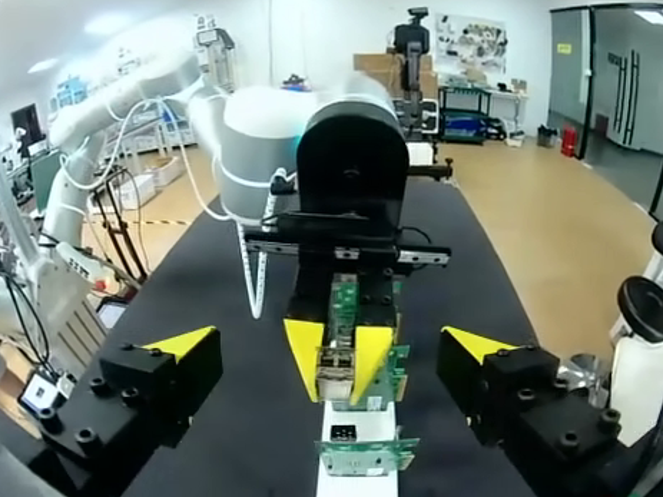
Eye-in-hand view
From this vantage point, how far off is pixel (513, 334) in meters? Just the number. 0.37
If I'm looking through this camera, how far away is pixel (458, 232) in meters? Just the number. 0.59
Depth of pixel (320, 50) from the viewer in meters? Just the number. 3.35
In terms of depth, which comes first from the camera: pixel (96, 344) or pixel (178, 214)? pixel (96, 344)
